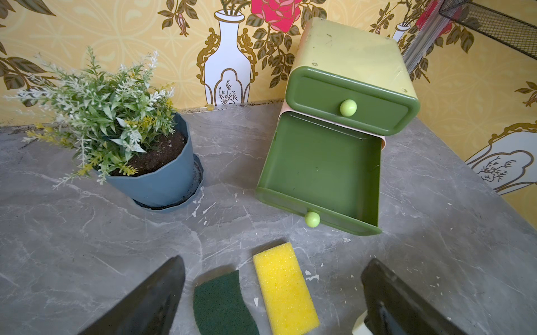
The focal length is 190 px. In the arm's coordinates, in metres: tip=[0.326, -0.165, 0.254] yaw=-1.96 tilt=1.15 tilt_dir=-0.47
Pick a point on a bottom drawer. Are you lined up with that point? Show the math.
Bottom drawer: at (321, 170)
Going straight down, the gripper lands at: (244, 302)
Error right in the image: about 0.131 m
Error up in the image: about 0.194 m
Image right, in the arm's axes = (cos(yaw), sin(yaw)) = (cos(-1.96), sin(-1.96)) = (-0.379, -0.925)
Image up, in the arm's axes = (-sin(yaw), cos(yaw)) = (0.925, -0.379)
Move = error right * image right + error up * image up = 0.131 * (-0.379, -0.925) + 0.194 * (0.925, -0.379) = (0.130, -0.195) m
Goal = tip + move = (0.326, -0.165) + (0.130, -0.195) = (0.456, -0.360) m
Distance to move = sqrt(0.130^2 + (-0.195)^2) = 0.234 m
Lined up (within 0.02 m)? 0.234 >= 0.02, so no
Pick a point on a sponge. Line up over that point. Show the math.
Sponge: at (291, 313)
Going straight down, the gripper lands at: (244, 302)
Error right in the image: about 0.071 m
Error up in the image: about -0.012 m
Image right, in the arm's axes = (cos(yaw), sin(yaw)) = (cos(-1.96), sin(-1.96)) = (-0.379, -0.925)
Image up, in the arm's axes = (-sin(yaw), cos(yaw)) = (0.925, -0.379)
Move = error right * image right + error up * image up = 0.071 * (-0.379, -0.925) + (-0.012) * (0.925, -0.379) = (-0.038, -0.061) m
Goal = tip + move = (0.326, -0.165) + (-0.038, -0.061) = (0.288, -0.226) m
Distance to move = sqrt((-0.038)^2 + (-0.061)^2) = 0.072 m
Lined up before the move (within 0.02 m)? 0.072 >= 0.02, so no
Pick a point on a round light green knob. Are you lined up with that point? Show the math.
Round light green knob: at (347, 107)
Going straight down, the gripper lands at: (244, 302)
Error right in the image: about 0.128 m
Error up in the image: about 0.216 m
Image right, in the arm's axes = (cos(yaw), sin(yaw)) = (cos(-1.96), sin(-1.96)) = (-0.379, -0.925)
Image up, in the arm's axes = (-sin(yaw), cos(yaw)) = (0.925, -0.379)
Move = error right * image right + error up * image up = 0.128 * (-0.379, -0.925) + 0.216 * (0.925, -0.379) = (0.151, -0.200) m
Goal = tip + move = (0.326, -0.165) + (0.151, -0.200) = (0.477, -0.365) m
Distance to move = sqrt(0.151^2 + (-0.200)^2) = 0.251 m
Lined up (within 0.02 m)? 0.251 >= 0.02, so no
